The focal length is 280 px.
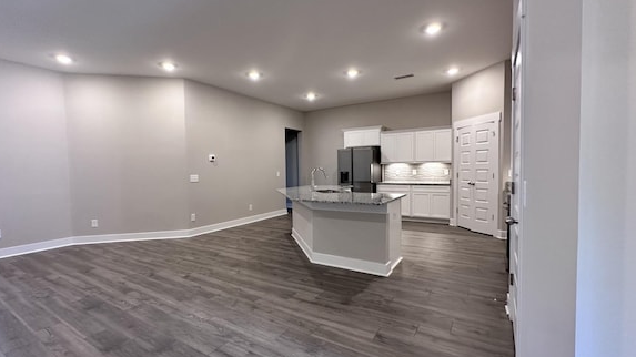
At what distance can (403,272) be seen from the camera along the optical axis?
10.7 feet

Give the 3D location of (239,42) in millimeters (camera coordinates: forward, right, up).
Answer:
(3621, -1052, 1792)

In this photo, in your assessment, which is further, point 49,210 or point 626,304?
point 49,210

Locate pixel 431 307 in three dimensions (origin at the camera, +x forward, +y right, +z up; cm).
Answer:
(247, 99, -114)

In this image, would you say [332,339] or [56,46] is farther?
[56,46]

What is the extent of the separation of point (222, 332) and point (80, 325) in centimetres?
120

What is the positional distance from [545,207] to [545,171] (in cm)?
14

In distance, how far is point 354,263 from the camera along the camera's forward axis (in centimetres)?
334

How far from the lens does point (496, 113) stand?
4.77 metres

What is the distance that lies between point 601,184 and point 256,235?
478 cm

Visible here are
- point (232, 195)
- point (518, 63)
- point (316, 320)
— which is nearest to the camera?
point (518, 63)

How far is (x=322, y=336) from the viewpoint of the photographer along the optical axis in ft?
6.67

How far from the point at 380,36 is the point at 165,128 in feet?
12.8

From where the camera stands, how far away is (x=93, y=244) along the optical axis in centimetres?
456

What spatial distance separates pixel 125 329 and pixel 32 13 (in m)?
3.31

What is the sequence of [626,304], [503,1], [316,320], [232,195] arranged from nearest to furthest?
[626,304] → [316,320] → [503,1] → [232,195]

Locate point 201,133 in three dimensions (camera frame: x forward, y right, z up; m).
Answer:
(5.29, -2.28, 0.87)

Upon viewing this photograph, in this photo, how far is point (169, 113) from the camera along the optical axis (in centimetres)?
490

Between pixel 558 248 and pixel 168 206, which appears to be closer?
pixel 558 248

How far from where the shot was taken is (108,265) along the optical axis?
352 centimetres

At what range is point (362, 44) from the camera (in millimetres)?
3811

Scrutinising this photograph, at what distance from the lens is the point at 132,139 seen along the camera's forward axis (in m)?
4.77

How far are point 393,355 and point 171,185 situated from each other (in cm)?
460
